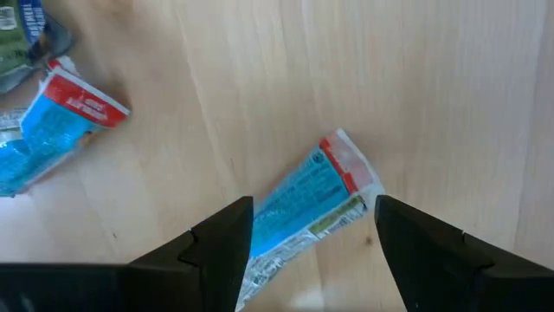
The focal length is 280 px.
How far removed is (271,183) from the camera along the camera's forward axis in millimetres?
146

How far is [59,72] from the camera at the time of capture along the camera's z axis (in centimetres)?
12.4

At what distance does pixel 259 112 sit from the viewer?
0.440 ft

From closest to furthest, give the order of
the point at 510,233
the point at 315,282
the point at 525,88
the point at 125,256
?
1. the point at 525,88
2. the point at 510,233
3. the point at 315,282
4. the point at 125,256

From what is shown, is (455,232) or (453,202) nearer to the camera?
(455,232)

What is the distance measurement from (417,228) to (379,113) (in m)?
0.063

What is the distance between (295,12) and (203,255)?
10.1 cm

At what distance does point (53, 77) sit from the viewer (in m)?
0.123

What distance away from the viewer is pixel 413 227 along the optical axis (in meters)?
0.076

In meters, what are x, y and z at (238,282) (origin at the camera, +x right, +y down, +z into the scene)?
(-0.013, 0.038, 0.087)

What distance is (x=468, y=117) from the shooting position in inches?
4.63

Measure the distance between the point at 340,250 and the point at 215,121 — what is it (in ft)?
0.314

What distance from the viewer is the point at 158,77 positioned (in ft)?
0.453

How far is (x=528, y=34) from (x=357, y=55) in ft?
0.203

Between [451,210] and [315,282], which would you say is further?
[315,282]

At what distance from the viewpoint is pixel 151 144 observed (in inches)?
6.01

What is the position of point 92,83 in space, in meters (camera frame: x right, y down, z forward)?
(-0.099, -0.040, 0.147)

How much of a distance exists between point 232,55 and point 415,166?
0.098 meters

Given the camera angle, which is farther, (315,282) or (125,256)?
(125,256)

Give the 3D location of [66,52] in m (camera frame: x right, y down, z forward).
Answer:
(-0.109, -0.055, 0.142)

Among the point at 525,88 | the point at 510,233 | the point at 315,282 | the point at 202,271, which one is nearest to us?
the point at 202,271

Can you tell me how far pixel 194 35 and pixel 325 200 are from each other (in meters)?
0.095

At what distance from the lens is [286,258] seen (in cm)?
14.0
